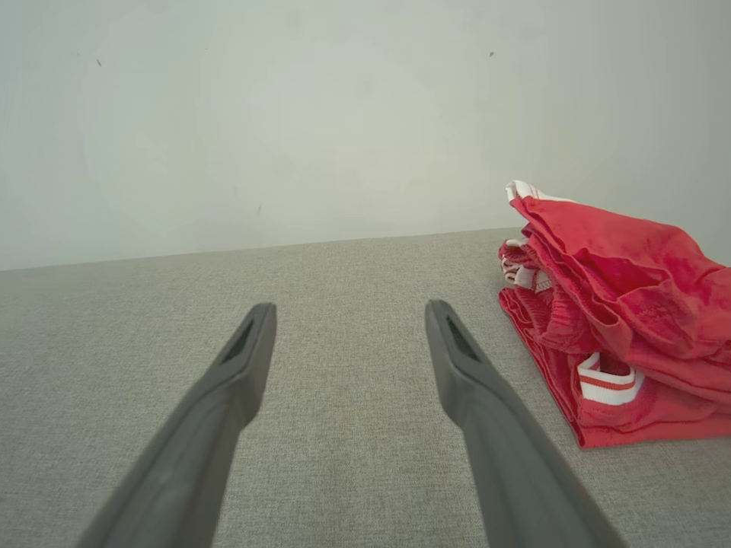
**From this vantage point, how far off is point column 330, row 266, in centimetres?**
approximately 41.2 cm

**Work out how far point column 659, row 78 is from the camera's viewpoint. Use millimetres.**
approximately 576 mm

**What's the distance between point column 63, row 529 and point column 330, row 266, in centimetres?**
approximately 29.8 cm

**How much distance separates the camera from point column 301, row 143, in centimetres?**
approximately 61.1 cm

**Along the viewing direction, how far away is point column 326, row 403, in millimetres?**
approximately 240 mm

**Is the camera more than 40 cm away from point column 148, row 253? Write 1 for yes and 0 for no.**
1

